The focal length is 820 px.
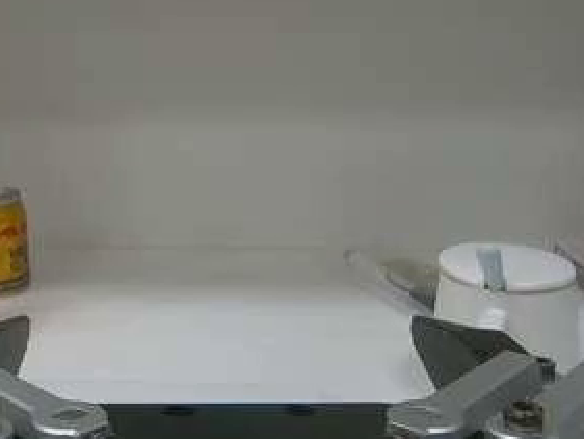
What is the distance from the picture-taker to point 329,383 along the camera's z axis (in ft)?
1.961

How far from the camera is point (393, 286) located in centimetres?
74.6

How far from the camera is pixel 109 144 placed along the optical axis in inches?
33.12

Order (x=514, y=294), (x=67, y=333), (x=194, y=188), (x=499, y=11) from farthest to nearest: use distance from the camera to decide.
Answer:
(x=194, y=188), (x=499, y=11), (x=67, y=333), (x=514, y=294)

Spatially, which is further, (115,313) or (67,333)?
(115,313)

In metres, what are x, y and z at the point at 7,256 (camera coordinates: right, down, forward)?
(-0.259, 0.035, 0.725)

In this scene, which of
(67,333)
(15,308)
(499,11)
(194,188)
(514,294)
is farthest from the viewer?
(194,188)

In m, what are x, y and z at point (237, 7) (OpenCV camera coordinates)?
(-0.054, -0.211, 0.800)

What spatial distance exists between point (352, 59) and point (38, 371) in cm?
42.5

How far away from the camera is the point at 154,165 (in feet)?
2.782

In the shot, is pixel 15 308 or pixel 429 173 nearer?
pixel 15 308

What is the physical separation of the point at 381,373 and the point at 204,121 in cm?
33.8

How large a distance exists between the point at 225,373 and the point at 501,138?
0.393m

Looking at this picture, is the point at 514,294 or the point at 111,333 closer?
the point at 514,294

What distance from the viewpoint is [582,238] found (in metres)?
0.868

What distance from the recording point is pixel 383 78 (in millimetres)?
821

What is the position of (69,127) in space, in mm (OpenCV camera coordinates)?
(-233, -95, 836)

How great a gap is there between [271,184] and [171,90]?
0.141 meters

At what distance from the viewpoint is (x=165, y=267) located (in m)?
0.817

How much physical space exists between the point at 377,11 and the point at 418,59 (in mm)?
62

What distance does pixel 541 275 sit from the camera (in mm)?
533

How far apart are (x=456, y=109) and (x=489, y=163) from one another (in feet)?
0.212

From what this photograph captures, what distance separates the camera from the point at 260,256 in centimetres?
84.5
